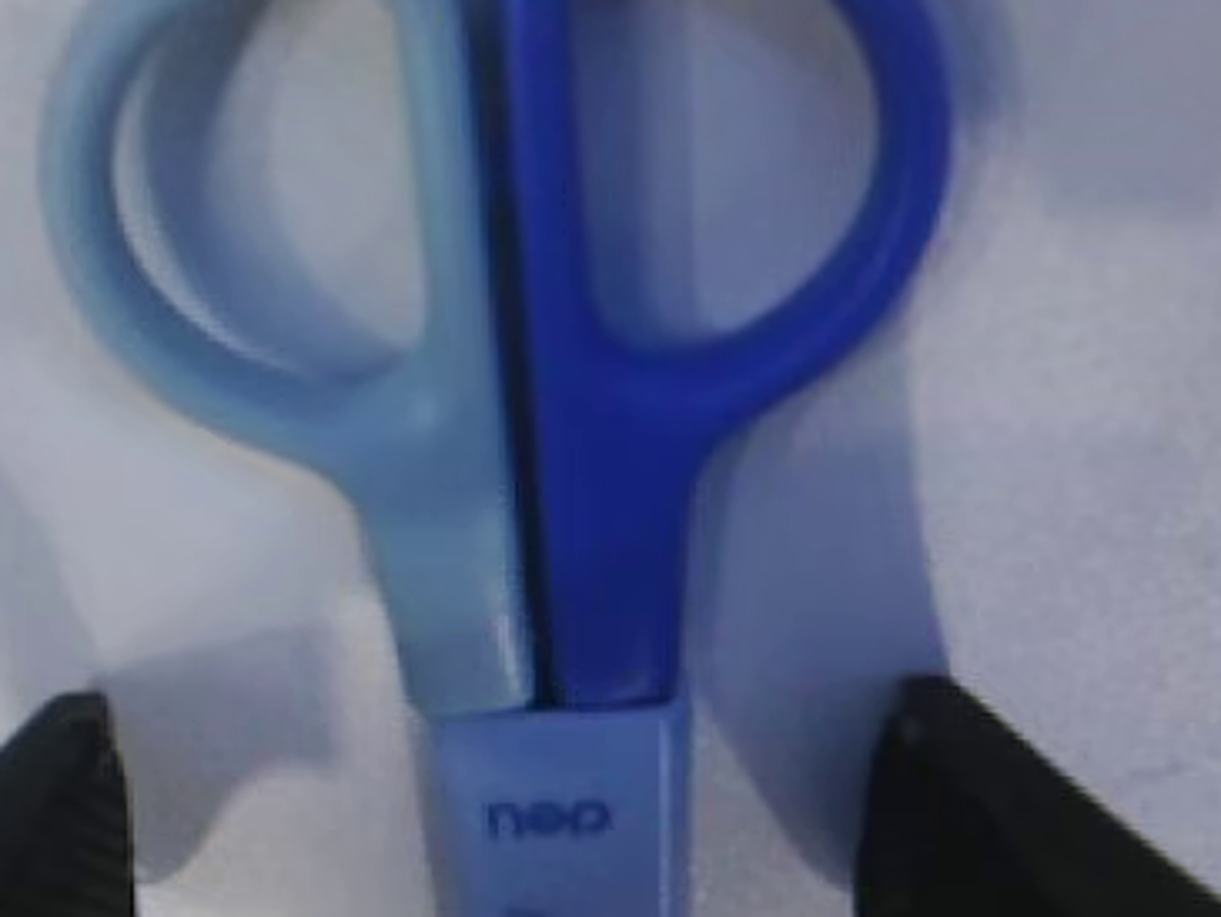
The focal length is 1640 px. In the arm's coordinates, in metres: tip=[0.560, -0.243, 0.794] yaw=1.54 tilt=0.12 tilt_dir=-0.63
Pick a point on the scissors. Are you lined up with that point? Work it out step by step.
Scissors: pixel (516, 463)
Spot straight below the gripper: (489, 735)
Gap right in the image ≈ 0.001 m
Gap up in the image ≈ 0.025 m
Image right, in the arm's axes = (cos(yaw), sin(yaw)) = (cos(1.54), sin(1.54)) = (0.031, 1.000)
Image up, in the arm's axes = (-sin(yaw), cos(yaw)) = (-1.000, 0.031)
Move = gap right × image right + gap up × image up = 0.001 × (0.031, 1.000) + 0.025 × (-1.000, 0.031) = (-0.025, 0.002) m
New position = tip + move = (0.560, -0.243) + (-0.025, 0.002) = (0.535, -0.241) m
Length of the move = √((-0.025)² + 0.002²) = 0.025 m
Lined up (within 0.02 m)? 0.025 ≥ 0.02, so no
